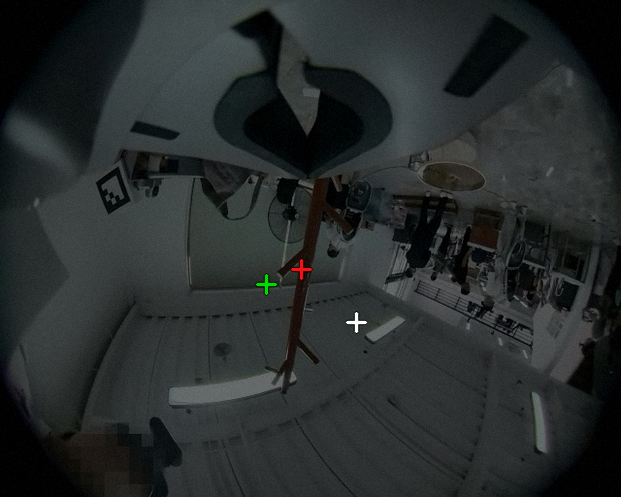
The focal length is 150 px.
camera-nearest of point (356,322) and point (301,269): point (301,269)
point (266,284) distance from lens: 288 cm
